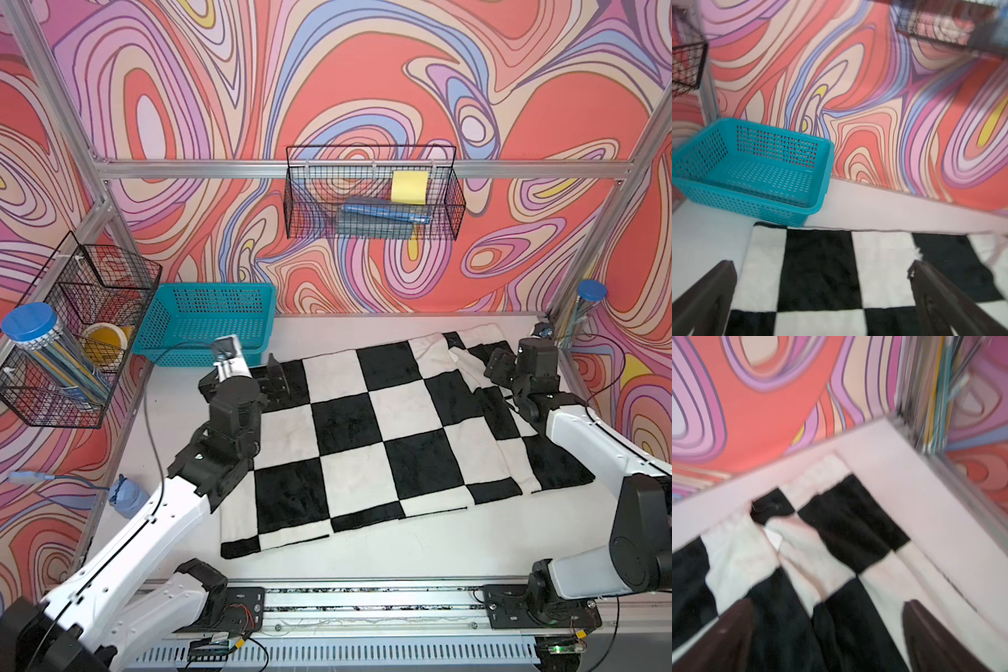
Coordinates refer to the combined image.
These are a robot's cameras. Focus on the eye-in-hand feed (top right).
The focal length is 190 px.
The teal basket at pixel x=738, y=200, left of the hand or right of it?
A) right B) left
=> B) left
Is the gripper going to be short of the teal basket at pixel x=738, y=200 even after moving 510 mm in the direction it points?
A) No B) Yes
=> A) No
